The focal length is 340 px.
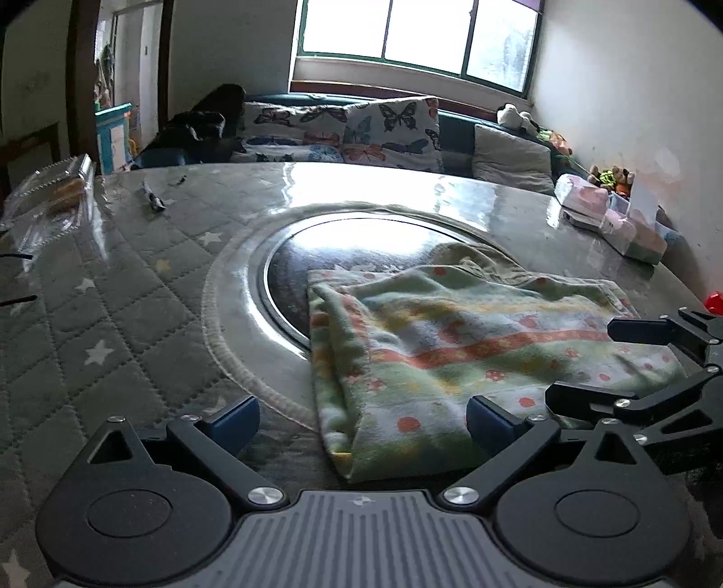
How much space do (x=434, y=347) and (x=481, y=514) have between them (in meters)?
0.146

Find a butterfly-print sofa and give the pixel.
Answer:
(343, 135)

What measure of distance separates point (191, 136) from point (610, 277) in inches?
58.80

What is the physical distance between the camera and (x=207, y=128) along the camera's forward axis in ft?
3.903

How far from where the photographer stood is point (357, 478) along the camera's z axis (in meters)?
0.139

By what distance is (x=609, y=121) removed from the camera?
5.118 ft

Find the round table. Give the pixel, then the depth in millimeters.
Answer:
(113, 289), 225 millimeters

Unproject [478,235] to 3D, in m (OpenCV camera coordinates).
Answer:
(0.137, -0.100, 0.377)

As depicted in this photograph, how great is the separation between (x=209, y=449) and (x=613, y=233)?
64.9cm

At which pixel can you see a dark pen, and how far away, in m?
(152, 198), 0.351 m

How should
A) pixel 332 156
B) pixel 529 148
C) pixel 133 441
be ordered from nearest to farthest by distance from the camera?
pixel 133 441
pixel 332 156
pixel 529 148

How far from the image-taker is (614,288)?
0.305 m

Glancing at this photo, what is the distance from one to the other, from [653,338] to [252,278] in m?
0.318

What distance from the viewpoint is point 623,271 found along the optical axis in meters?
0.396

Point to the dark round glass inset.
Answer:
(343, 253)

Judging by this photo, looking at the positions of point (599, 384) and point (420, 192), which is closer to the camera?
point (599, 384)

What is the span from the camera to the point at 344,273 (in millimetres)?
271

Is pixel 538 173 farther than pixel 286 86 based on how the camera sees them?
Yes

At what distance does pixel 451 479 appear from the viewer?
0.481ft

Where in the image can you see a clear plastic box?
[55,198]

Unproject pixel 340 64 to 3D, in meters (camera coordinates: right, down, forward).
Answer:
(-0.176, -1.936, 2.022)

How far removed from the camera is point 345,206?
1.280 ft
